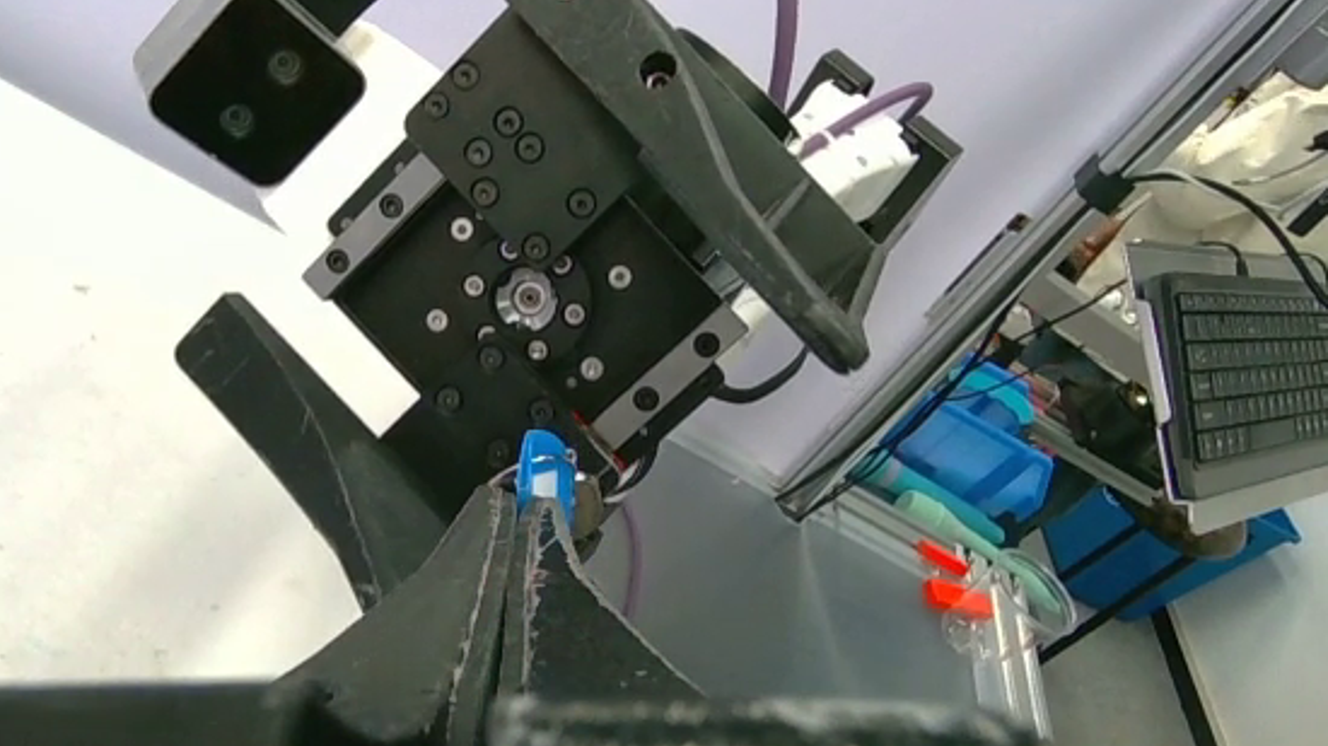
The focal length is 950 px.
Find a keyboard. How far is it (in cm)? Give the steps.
Location: (1244, 341)
Edges: (1231, 279), (1262, 482)
Apparent size = sqrt((1262 - 1231)**2 + (482 - 279)**2) = 205 px
Real size ~ 14.2 cm
Distance from the camera = focal length * real size / apparent size = 950 * 14.2 / 205 = 65.8 cm
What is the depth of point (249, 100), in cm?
23.2
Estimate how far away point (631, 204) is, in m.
0.23
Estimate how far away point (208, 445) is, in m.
0.68
